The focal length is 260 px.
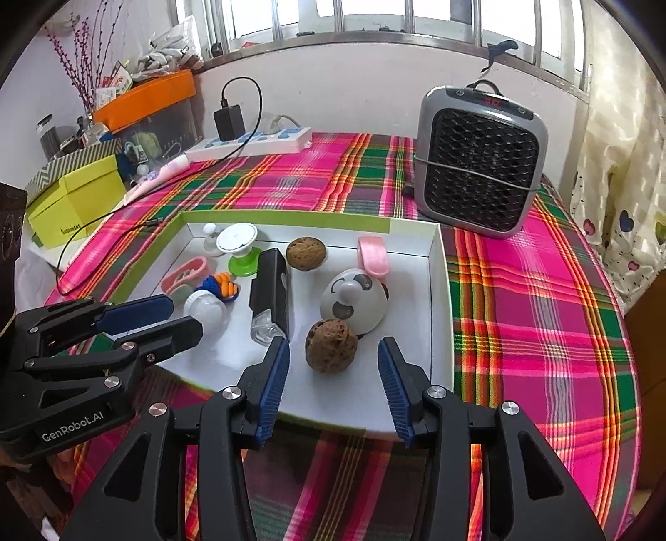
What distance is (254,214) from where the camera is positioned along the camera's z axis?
0.671 ft

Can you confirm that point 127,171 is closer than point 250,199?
No

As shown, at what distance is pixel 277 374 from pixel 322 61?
56.5cm

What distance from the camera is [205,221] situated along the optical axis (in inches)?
8.75

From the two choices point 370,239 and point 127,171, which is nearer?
point 370,239

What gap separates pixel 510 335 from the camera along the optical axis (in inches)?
5.80

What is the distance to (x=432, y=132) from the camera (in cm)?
17.2

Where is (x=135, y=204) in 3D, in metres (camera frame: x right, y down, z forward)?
(-0.342, -0.131, 0.337)

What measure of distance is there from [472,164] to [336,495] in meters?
0.247

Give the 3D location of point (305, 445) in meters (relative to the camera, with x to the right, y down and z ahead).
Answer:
(-0.014, 0.089, 0.117)

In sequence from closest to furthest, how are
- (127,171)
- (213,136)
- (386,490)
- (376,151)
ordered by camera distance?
(386,490)
(376,151)
(127,171)
(213,136)

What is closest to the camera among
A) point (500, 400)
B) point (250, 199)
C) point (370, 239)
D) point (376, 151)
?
point (500, 400)

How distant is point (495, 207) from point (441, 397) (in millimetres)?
181

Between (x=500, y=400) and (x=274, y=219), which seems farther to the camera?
(x=274, y=219)

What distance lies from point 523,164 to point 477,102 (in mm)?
60

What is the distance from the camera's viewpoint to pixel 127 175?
0.441 metres

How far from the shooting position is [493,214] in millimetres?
188

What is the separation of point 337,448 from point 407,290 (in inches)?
4.61

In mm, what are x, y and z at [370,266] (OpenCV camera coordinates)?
(26, -8, 166)

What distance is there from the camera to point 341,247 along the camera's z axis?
0.213m

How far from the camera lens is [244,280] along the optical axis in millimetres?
198

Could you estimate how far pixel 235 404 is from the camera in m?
0.072

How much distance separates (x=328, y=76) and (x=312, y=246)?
1.492 ft
